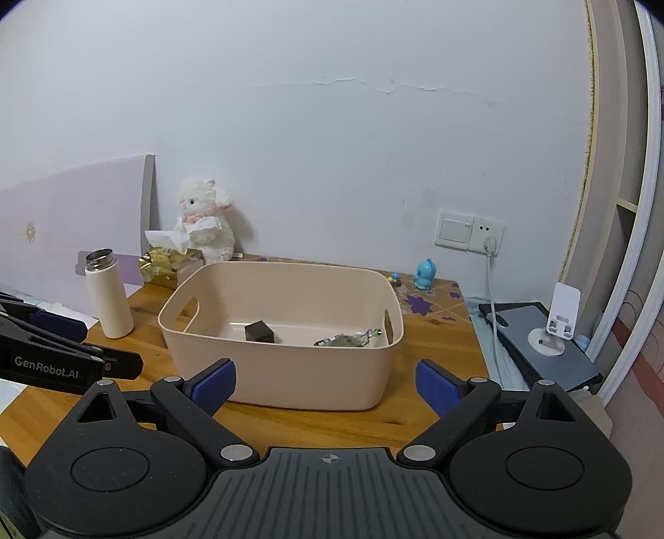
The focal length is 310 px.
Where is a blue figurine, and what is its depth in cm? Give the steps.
Pixel: (425, 275)
Edge pixels: (419, 289), (429, 258)
Apparent span = √((429 − 419)² + (289 − 258)²) = 33 px
True span ≈ 7.6 cm
Depth = focal length × true span ÷ apparent span = 310 × 7.6 ÷ 33 = 71.4 cm
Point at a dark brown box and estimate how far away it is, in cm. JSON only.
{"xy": [259, 332], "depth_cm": 46.3}
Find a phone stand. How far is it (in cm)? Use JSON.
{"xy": [556, 328], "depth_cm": 50.1}
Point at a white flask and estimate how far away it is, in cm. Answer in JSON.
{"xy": [106, 297], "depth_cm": 41.8}
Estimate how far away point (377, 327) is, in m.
0.474
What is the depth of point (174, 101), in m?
0.643
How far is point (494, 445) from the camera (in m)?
0.055
